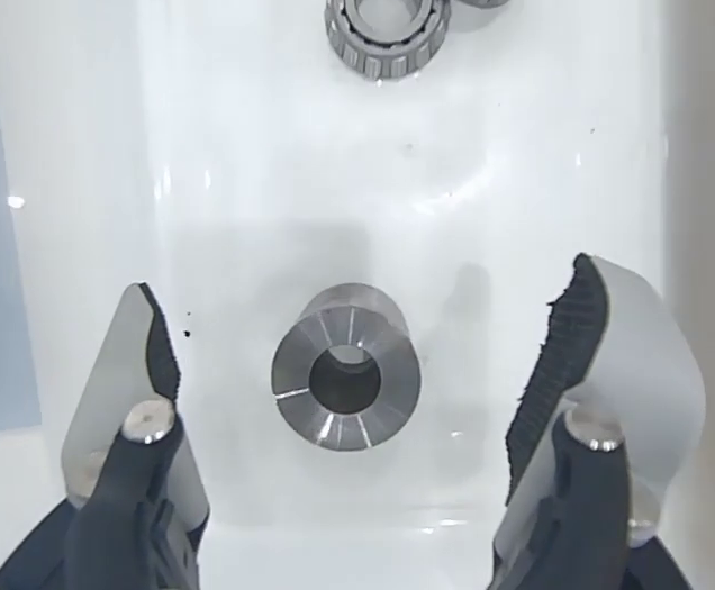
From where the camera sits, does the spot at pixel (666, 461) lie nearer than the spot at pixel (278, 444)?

yes

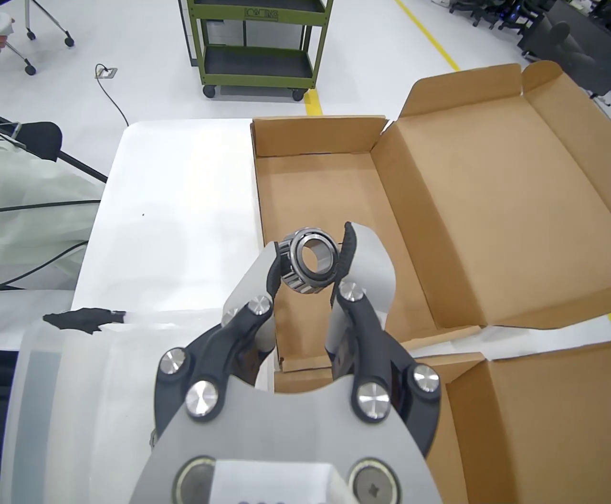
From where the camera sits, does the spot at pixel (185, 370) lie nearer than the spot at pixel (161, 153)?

yes

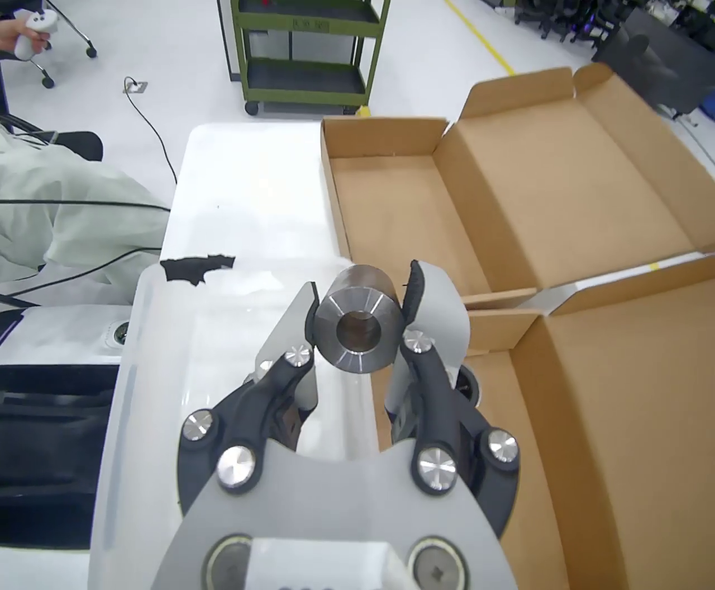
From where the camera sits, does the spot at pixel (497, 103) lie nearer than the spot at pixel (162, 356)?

no

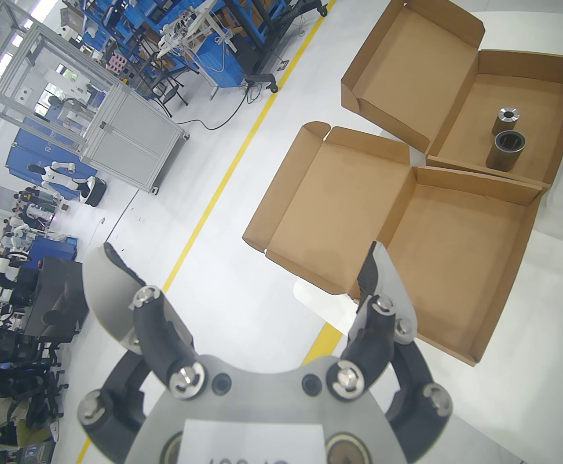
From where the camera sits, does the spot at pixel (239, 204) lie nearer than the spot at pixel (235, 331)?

no

